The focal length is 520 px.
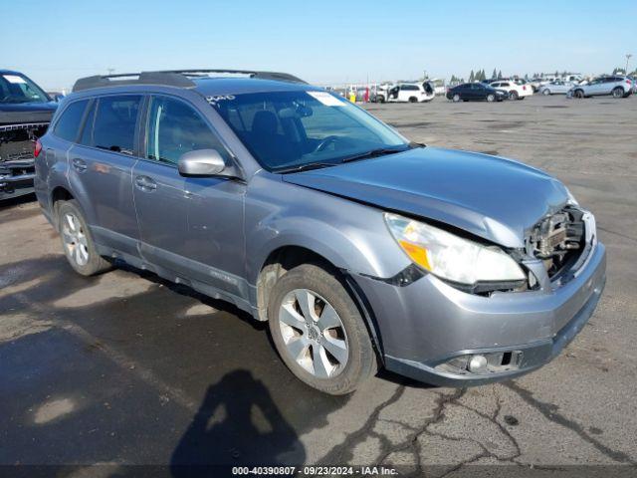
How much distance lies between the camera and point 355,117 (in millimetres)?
4414

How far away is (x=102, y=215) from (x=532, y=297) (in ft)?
12.0

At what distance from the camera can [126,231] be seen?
14.3ft

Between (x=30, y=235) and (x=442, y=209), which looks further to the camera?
(x=30, y=235)

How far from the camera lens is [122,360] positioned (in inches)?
144

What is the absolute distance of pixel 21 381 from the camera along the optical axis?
3.44 m

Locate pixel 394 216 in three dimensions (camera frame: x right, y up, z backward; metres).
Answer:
(0.39, 0.12, -2.69)

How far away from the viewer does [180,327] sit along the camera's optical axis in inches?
163

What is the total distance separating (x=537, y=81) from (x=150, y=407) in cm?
8010

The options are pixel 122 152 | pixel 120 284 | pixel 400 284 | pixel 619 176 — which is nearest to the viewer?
pixel 400 284

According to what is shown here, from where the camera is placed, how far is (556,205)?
122 inches

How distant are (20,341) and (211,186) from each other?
80.0 inches

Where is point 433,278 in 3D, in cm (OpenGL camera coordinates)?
(56, -19, -252)

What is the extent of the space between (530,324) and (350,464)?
1128 millimetres

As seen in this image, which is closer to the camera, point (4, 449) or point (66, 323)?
point (4, 449)

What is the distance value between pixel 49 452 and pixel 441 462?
2.04 metres

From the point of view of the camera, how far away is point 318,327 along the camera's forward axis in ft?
10.1

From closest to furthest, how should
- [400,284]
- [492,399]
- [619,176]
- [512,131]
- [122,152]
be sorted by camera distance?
[400,284], [492,399], [122,152], [619,176], [512,131]

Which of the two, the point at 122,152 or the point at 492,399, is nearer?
the point at 492,399

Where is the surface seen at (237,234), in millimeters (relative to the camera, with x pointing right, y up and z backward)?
(-524, 29, -3357)

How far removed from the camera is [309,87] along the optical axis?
441cm

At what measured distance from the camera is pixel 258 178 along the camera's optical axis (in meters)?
3.24

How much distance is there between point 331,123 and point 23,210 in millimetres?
6676
